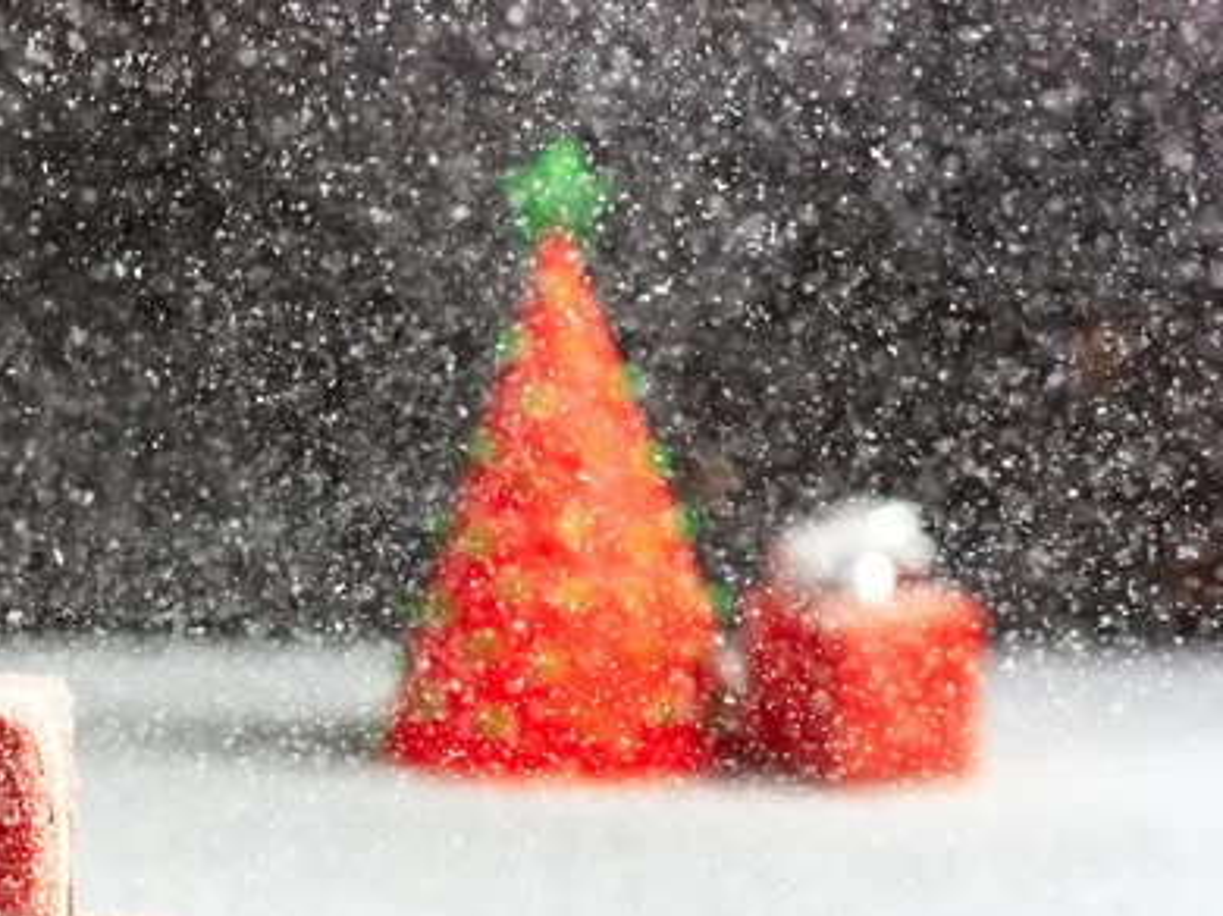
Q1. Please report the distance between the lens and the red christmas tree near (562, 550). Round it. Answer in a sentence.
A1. It's 55 cm away.

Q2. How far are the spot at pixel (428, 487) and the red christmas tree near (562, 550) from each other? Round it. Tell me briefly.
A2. Close to 3 cm.

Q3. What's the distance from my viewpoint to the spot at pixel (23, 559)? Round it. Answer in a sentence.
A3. The depth is 58 cm.

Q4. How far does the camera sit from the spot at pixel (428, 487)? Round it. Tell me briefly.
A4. 57 cm.

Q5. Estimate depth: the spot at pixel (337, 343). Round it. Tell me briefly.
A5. Somewhere near 58 cm.

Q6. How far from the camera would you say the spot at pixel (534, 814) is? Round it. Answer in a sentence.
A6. It's about 55 cm away.

